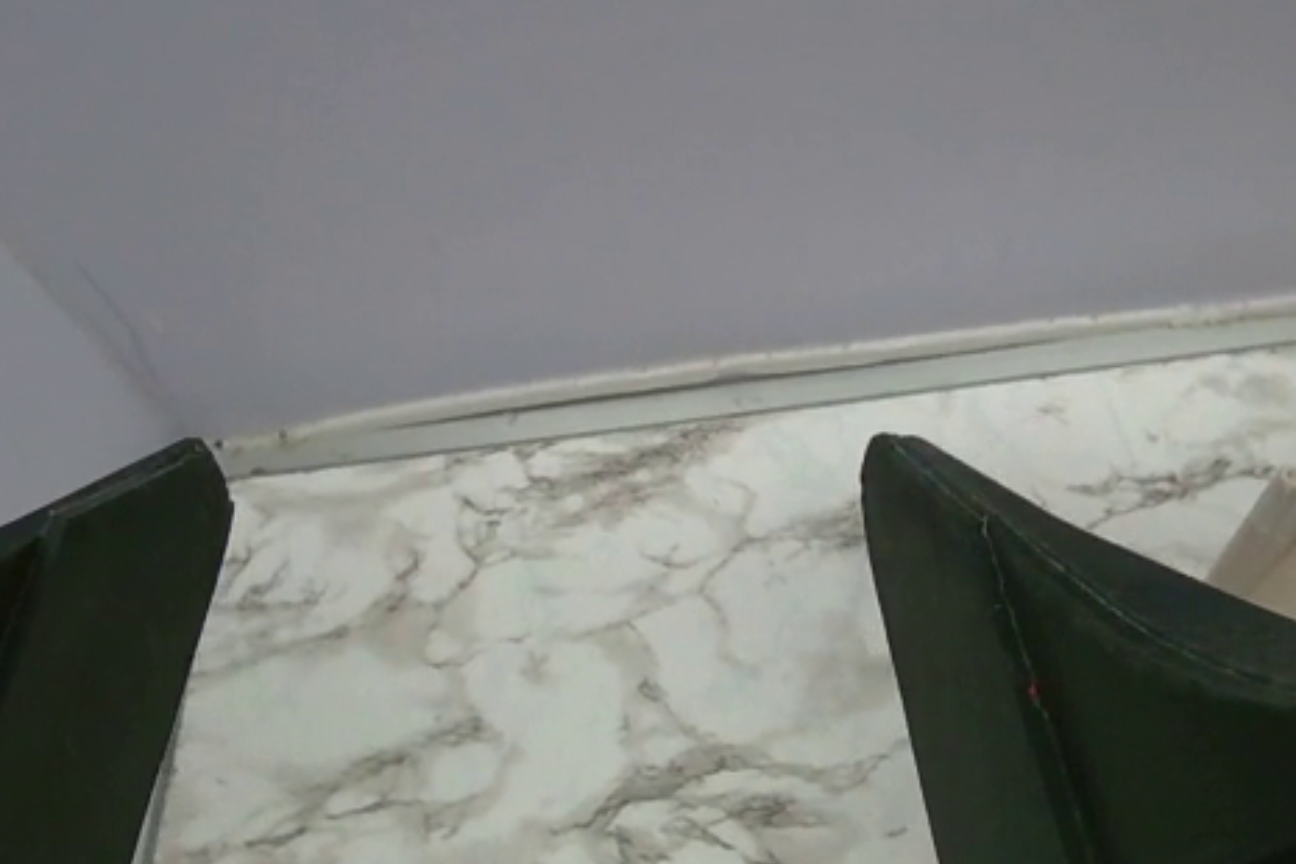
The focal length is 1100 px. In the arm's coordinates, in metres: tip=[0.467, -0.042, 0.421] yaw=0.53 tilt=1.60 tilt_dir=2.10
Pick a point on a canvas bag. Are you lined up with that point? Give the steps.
Canvas bag: pixel (1294, 558)
Going straight down, the gripper lands: below the image
Offset right in the image: about 0.172 m
Offset up in the image: about 0.059 m
Image right, in the arm's axes = (cos(yaw), sin(yaw)) = (cos(0.53), sin(0.53)) = (0.863, 0.506)
Image up, in the arm's axes = (-sin(yaw), cos(yaw)) = (-0.506, 0.863)
Move = offset right * image right + offset up * image up = 0.172 * (0.863, 0.506) + 0.059 * (-0.506, 0.863) = (0.119, 0.138) m
Target = tip + move = (0.467, -0.042) + (0.119, 0.138) = (0.586, 0.096) m
Distance to move = sqrt(0.119^2 + 0.138^2) = 0.182 m
Lined up (within 0.02 m)? 0.182 >= 0.02, so no
